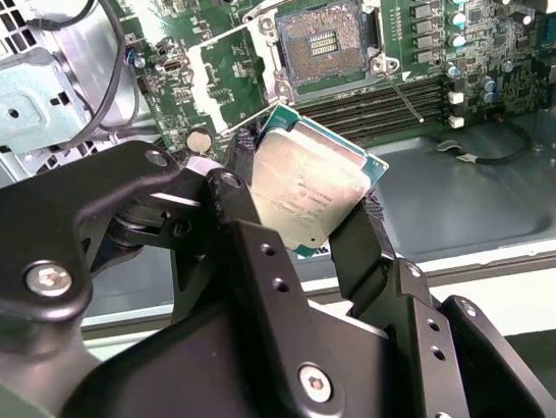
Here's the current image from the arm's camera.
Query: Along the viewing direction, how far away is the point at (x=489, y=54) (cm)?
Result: 29.1 centimeters
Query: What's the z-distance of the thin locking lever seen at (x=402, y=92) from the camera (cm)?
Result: 30.6 centimeters
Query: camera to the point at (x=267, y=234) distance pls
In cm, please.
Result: 9.3 centimeters
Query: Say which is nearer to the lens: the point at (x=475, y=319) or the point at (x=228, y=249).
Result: the point at (x=228, y=249)
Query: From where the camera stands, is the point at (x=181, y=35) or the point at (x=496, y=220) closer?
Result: the point at (x=496, y=220)
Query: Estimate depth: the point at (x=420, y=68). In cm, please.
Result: 29.8 centimeters
